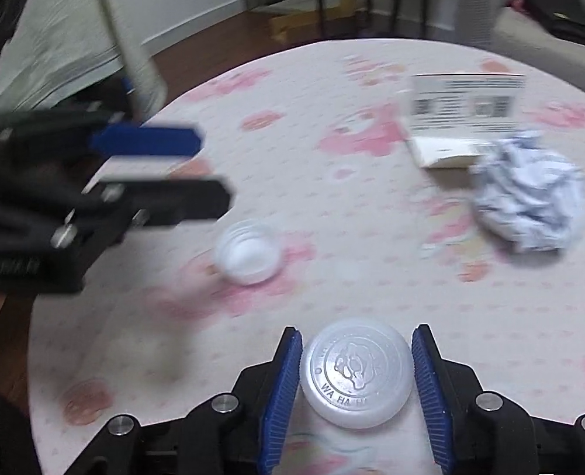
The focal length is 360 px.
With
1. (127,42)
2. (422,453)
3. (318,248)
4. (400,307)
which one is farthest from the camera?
(127,42)

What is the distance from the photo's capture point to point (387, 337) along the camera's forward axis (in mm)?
112

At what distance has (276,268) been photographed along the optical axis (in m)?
0.165

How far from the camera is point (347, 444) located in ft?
0.374

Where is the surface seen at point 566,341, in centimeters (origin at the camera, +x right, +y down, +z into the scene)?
(11.8, 4.7, 11.8)

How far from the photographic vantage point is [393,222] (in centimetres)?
17.3

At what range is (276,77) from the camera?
280mm

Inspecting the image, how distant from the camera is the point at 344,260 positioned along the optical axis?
0.535 feet

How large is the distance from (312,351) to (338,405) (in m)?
0.020

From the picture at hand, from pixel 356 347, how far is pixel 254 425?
0.049 metres

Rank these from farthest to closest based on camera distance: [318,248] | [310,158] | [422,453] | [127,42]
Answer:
[127,42] > [310,158] > [318,248] > [422,453]

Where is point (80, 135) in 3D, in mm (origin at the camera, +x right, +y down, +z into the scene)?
(-106, -49, 149)

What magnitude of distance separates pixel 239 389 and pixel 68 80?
0.701 m

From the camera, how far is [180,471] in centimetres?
5.8

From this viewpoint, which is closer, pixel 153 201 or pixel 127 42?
pixel 153 201

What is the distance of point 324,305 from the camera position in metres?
0.151

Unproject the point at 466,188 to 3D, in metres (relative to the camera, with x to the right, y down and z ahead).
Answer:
(0.095, -0.028, 0.181)

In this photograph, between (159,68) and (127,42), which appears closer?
(127,42)

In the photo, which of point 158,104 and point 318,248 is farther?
point 158,104

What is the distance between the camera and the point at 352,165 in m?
0.202

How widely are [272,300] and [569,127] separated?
25.6 centimetres

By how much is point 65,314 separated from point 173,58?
1.896 meters

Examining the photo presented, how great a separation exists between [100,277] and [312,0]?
2.507 metres
